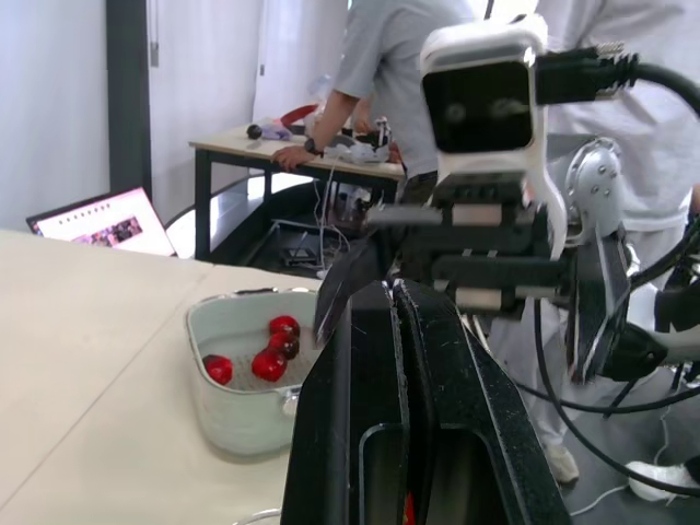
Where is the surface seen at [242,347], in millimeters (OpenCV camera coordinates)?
(-109, 87, 429)

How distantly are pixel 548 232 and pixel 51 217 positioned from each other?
910 mm

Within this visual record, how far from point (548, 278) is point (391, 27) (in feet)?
3.248

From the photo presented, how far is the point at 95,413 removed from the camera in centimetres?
35.9

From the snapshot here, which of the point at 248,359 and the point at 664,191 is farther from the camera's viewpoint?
the point at 664,191

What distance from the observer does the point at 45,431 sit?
0.336m

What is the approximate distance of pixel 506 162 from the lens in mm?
172

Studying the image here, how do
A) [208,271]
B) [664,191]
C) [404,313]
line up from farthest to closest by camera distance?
[664,191], [208,271], [404,313]

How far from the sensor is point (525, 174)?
173 millimetres

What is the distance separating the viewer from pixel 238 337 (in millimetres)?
432

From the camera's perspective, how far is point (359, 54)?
102.3 cm

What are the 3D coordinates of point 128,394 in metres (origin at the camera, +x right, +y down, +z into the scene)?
(-0.200, 0.121, 0.384)

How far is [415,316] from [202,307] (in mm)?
356

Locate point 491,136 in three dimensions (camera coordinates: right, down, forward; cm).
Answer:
(5.4, -4.8, 16.6)

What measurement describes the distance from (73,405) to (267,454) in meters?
0.176

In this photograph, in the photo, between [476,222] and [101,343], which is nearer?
[476,222]

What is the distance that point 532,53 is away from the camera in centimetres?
14.6

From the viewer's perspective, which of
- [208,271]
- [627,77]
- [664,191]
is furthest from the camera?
[664,191]

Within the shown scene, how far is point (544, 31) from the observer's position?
148 mm

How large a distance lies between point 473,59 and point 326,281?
0.096 meters

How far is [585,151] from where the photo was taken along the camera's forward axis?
233 millimetres

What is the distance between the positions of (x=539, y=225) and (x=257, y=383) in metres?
0.295

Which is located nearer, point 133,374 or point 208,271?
point 133,374
